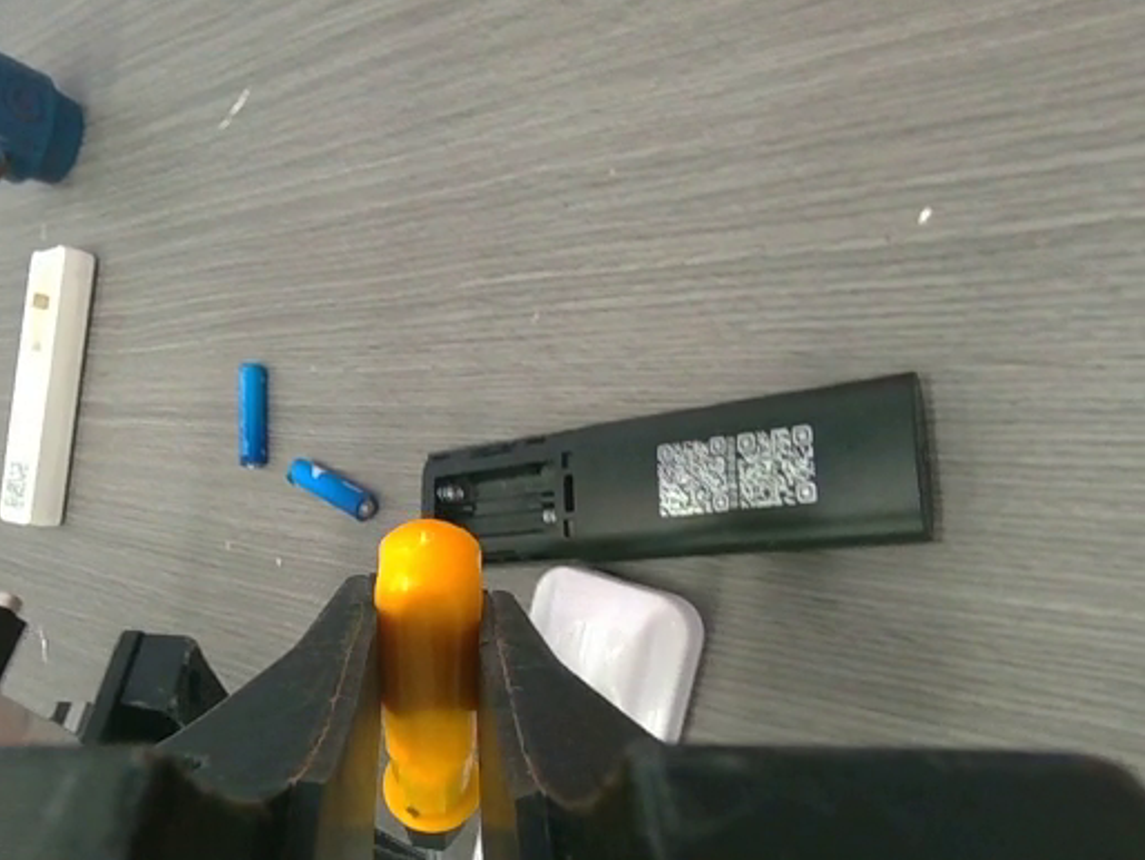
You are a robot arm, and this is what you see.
Which side of the image, right or left, is farther from the white remote? Format: JSON
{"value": "right"}
Which way, left or right, should the robot turn its wrist to bring the white remote to the middle of the picture? Format: JSON
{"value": "left"}
